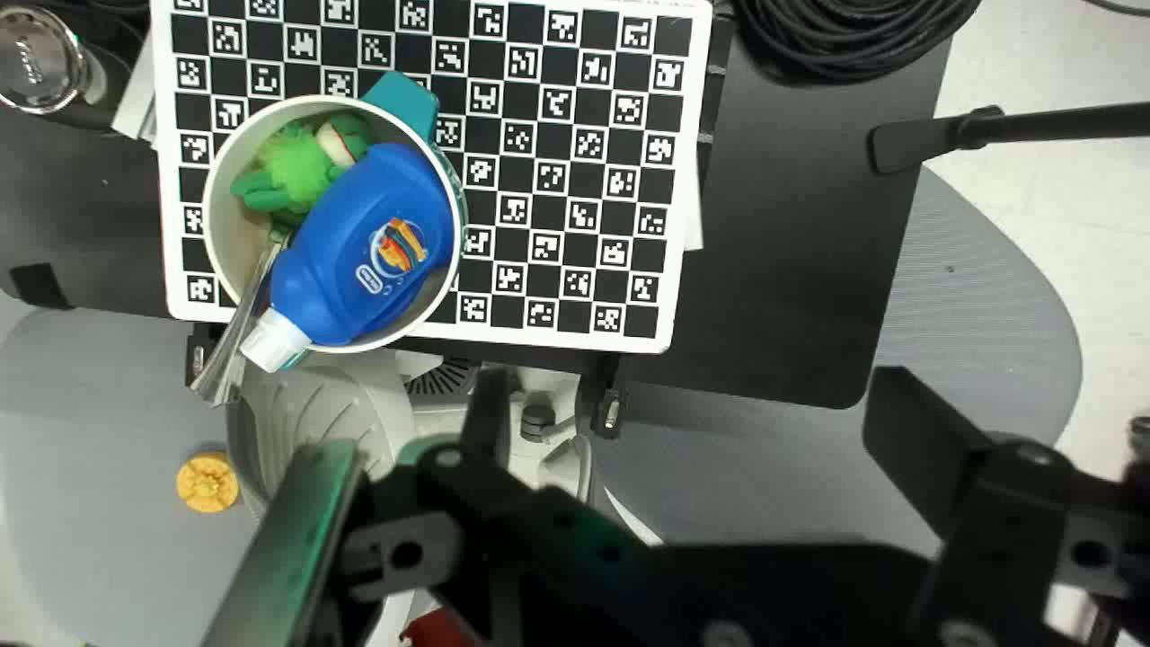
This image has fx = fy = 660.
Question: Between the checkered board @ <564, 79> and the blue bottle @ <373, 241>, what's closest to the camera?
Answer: blue bottle

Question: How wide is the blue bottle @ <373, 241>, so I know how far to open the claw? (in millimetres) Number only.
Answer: 71

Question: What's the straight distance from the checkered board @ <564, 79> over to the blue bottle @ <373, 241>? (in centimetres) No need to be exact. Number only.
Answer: 15

